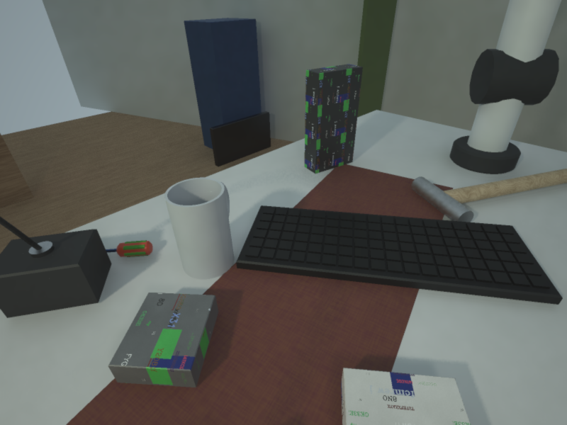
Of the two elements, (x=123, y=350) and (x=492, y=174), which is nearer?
(x=123, y=350)

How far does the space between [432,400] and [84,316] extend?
0.344 metres

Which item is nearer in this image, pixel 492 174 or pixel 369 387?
pixel 369 387

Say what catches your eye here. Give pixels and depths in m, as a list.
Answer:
- box (331, 115): 0.567 m
- keyboard (397, 253): 0.395 m
- mug (201, 226): 0.345 m

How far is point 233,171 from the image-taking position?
629 mm

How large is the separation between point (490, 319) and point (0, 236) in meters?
2.570

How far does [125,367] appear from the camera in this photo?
0.269 metres

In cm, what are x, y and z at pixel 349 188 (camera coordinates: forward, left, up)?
(56.5, -11.5, 4.3)

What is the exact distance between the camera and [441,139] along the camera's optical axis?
74.4 centimetres

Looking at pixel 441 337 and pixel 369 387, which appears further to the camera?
pixel 441 337

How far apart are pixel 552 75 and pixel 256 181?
51.0 centimetres

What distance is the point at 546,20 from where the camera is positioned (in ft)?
1.588

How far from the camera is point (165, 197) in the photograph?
347 mm

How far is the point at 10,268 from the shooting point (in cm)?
32.4

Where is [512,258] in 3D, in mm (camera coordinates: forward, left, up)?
(383, -274, -55)

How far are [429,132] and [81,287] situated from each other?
2.539 feet

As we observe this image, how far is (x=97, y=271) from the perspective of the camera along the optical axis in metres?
0.367

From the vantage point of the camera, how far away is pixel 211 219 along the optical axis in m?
0.347
